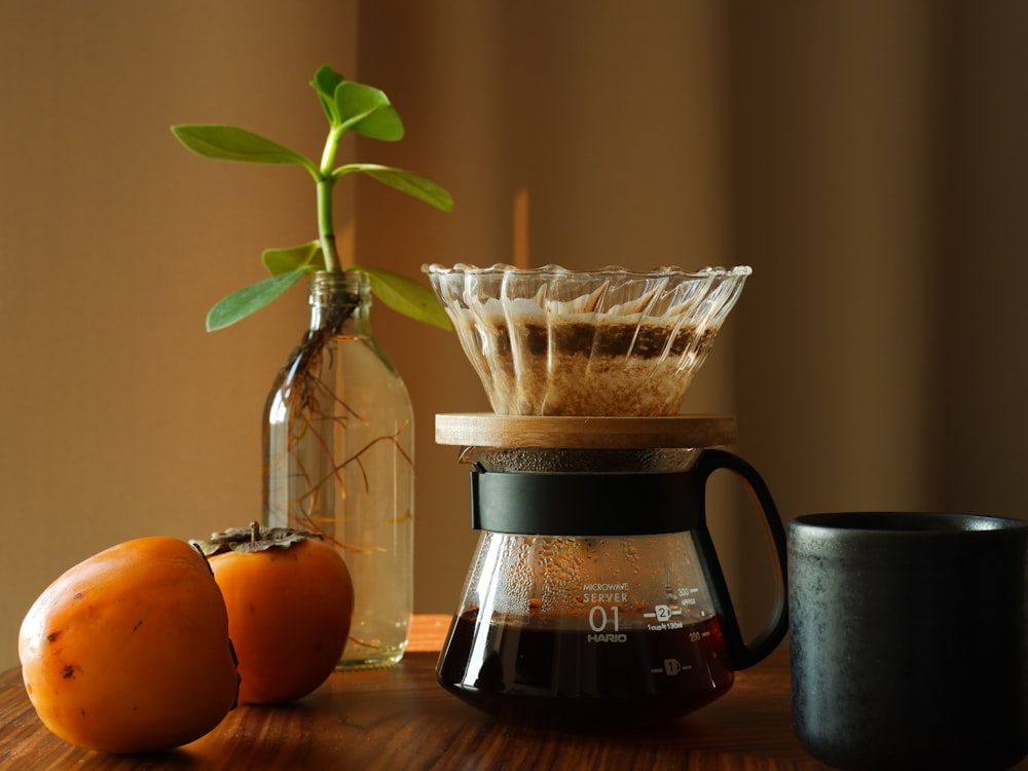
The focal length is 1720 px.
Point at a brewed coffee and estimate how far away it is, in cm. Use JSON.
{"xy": [584, 670], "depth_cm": 63.7}
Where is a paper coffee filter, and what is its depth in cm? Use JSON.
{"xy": [586, 335], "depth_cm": 66.4}
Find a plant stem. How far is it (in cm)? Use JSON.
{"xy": [327, 202], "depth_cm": 83.0}
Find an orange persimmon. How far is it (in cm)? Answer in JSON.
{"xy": [130, 650], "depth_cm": 61.3}
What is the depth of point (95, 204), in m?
0.994
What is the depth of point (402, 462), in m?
0.817
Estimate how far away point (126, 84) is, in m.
1.021
